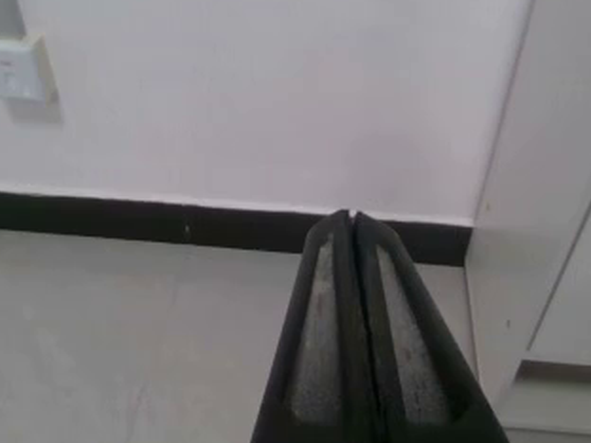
So which is further, pixel column 235, row 315 or pixel column 425, row 19?
=> pixel column 235, row 315
Check: the wall at column 264, row 42 nearer than 1.1 m to camera?
=> yes
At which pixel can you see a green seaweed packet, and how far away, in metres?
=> no green seaweed packet in view
the depth at pixel column 410, row 35? Measure in metres.
=> 0.63 m
